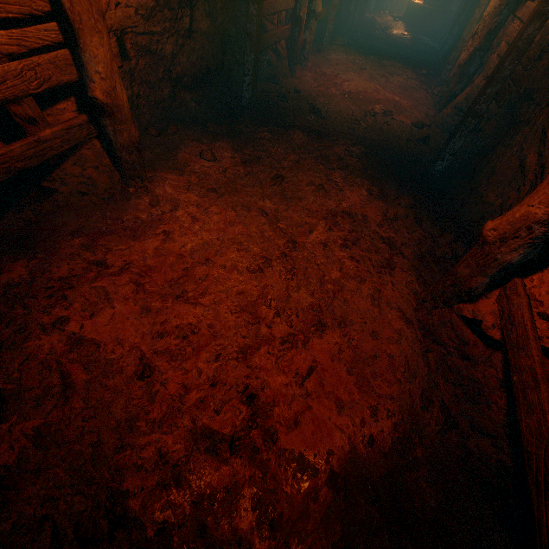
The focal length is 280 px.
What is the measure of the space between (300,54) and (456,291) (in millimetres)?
8562

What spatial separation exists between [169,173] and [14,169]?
1.77m

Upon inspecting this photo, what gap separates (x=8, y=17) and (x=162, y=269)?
7.47ft

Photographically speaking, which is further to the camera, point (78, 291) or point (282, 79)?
point (282, 79)

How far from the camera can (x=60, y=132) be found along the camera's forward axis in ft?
8.96

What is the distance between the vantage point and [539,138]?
137 inches

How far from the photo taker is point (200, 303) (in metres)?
2.93

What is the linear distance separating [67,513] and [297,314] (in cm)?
234

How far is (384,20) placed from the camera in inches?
594

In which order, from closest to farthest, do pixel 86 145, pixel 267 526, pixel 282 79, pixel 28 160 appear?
pixel 267 526 → pixel 28 160 → pixel 86 145 → pixel 282 79

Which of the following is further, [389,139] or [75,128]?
[389,139]

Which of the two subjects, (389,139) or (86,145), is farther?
(389,139)

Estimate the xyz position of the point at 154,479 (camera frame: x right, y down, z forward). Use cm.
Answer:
(-86, 146, 198)

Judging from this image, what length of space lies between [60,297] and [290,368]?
2266 mm

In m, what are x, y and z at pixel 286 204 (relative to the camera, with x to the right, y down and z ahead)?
(0.18, -1.05, 4.15)

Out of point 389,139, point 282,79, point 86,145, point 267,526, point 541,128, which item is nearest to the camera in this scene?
point 267,526

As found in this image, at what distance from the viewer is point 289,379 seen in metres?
2.51

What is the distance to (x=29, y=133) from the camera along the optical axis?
8.41ft

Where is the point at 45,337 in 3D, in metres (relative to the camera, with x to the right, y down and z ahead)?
(-1.95, 0.54, 2.35)

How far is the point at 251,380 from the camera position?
2464 mm

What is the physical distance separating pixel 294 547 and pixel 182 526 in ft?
2.50

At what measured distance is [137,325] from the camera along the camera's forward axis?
8.88 feet

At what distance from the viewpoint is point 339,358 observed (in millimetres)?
2862
